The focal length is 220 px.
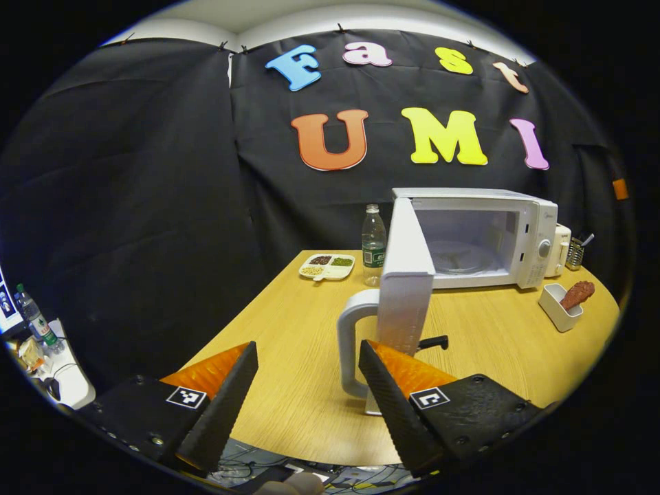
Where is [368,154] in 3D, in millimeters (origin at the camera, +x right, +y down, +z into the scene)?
(147, -393, 744)

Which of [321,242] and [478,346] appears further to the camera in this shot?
[321,242]

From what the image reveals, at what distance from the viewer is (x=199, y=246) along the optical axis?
26.98 inches

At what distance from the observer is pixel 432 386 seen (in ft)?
0.26

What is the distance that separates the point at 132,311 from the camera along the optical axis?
506 millimetres

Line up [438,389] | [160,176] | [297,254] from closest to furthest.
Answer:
[438,389] < [160,176] < [297,254]

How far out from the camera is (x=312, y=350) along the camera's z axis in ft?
1.07

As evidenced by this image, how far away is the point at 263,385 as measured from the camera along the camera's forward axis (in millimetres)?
248

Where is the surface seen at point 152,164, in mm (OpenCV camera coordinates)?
(-593, -329, 513)

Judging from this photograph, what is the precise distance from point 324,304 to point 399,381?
0.38 meters

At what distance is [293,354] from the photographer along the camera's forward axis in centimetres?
31.6

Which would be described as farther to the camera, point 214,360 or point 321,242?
point 321,242

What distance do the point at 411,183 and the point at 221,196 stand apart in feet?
2.34

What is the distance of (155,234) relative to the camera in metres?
0.56

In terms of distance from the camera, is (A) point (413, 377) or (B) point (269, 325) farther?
(B) point (269, 325)

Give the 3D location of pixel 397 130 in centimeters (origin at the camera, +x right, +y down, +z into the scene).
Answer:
(26.6, -50.4, 70.2)

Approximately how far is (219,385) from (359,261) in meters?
0.61

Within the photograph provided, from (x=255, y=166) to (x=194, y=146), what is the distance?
26.3cm

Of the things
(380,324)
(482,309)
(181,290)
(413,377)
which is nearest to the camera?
(413,377)

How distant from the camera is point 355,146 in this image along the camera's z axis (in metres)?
0.74

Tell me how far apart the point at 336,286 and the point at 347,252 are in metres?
0.23

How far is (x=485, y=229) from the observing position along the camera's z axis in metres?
0.50

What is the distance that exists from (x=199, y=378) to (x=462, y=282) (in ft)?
1.68
